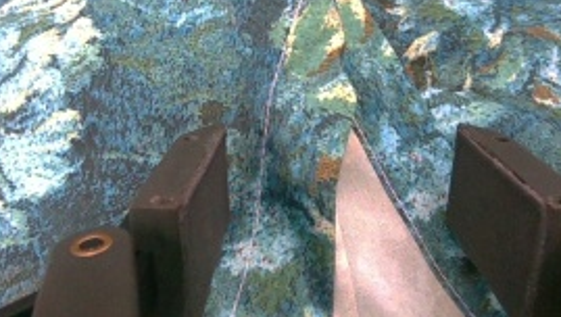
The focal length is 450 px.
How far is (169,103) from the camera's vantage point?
99mm

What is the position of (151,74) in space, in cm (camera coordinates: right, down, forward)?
(-2.9, -1.9, 10.3)

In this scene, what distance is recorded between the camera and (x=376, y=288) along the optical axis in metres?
0.091

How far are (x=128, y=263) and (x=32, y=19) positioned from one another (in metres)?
0.083

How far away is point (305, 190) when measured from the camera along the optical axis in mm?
97

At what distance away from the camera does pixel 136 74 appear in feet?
0.338

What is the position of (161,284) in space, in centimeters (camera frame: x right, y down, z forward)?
(-1.8, 1.9, 7.2)

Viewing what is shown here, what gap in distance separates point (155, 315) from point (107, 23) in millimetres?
73

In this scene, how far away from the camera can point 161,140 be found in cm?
9.7

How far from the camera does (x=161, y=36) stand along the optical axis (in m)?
0.109

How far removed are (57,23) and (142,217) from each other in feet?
0.229

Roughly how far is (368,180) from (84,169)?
0.196ft

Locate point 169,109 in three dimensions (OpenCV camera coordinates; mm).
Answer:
(-24, -11, 99)

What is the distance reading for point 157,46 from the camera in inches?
4.21

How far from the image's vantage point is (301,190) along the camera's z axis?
3.82 inches

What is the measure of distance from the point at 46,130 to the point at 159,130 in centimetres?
2.4

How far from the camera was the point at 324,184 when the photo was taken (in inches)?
3.80
